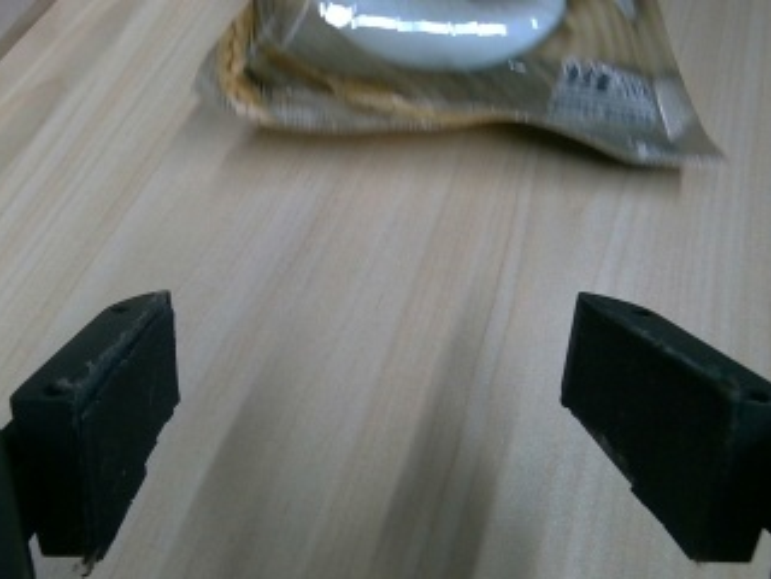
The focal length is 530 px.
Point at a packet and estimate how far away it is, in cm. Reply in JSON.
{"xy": [466, 73], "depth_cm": 14.9}
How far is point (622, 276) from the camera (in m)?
0.144
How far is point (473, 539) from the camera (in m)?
0.114
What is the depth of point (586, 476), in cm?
12.0
